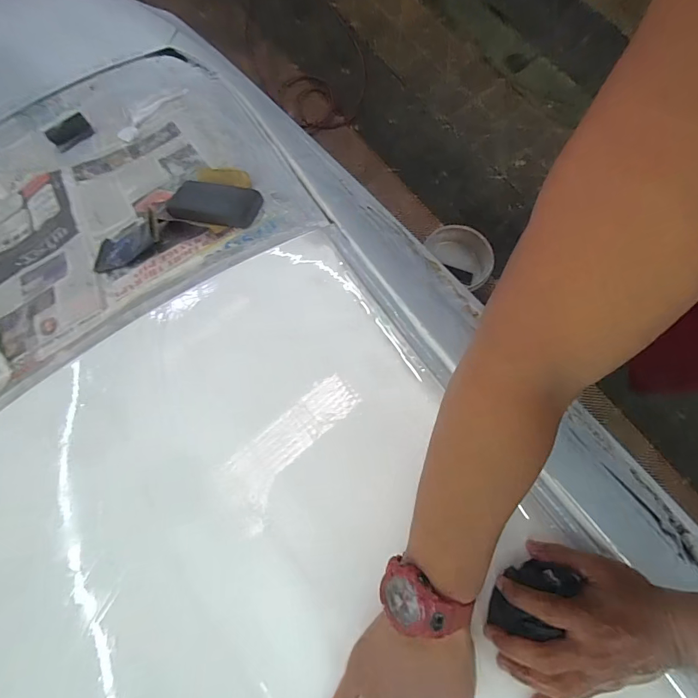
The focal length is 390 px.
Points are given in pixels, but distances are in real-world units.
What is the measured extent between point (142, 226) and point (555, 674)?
731 mm

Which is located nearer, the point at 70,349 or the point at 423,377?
the point at 423,377

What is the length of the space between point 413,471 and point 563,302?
0.29 meters

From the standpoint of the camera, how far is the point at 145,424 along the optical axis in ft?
1.51

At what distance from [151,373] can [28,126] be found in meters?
1.02

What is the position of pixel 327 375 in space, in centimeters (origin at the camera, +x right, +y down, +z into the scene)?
(-2.6, 3.3, 47.5)

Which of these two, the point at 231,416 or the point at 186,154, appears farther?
the point at 186,154

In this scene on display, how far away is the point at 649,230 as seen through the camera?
0.559 ft

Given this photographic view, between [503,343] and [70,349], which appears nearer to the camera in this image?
[503,343]

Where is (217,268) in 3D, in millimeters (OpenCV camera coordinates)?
(-181, -111, 538)

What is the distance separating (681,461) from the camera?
5.704ft

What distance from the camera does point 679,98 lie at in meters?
0.15

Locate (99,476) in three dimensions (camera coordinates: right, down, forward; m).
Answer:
(-0.276, 0.141, 0.434)

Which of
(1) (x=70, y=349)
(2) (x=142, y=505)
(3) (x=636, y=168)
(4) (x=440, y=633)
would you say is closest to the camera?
(3) (x=636, y=168)

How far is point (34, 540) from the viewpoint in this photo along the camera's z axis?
1.425 ft

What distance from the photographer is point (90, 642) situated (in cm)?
38.9

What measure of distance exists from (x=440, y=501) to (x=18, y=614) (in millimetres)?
460

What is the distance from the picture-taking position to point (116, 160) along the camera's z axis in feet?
2.46

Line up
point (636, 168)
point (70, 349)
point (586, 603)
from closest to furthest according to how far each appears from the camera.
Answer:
point (636, 168) → point (586, 603) → point (70, 349)

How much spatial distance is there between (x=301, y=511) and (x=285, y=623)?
0.10m

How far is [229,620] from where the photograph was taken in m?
0.39

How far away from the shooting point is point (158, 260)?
558 mm

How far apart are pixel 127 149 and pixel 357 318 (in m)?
0.64
